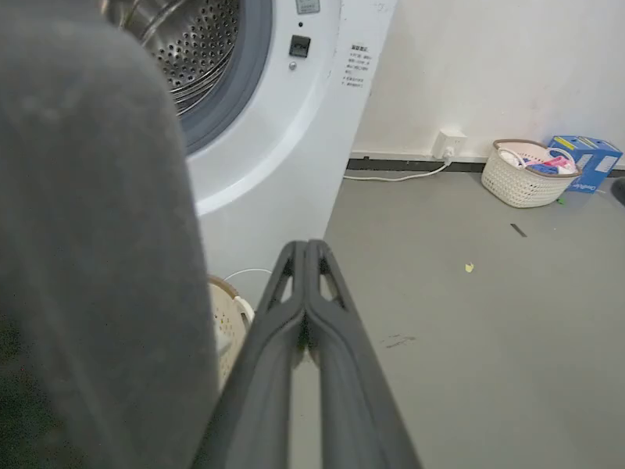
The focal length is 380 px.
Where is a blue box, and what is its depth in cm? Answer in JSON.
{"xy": [595, 155], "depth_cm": 142.1}
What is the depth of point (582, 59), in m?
1.239
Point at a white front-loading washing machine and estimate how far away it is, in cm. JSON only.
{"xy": [262, 29], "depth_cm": 40.2}
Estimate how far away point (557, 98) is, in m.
1.326
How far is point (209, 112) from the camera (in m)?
0.449
